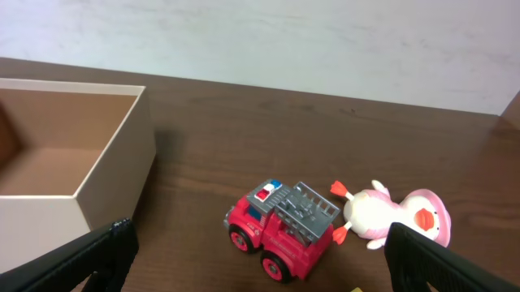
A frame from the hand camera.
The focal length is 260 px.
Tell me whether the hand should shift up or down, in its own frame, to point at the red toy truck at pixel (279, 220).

down

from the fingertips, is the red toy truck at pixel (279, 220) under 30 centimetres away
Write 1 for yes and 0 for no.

1

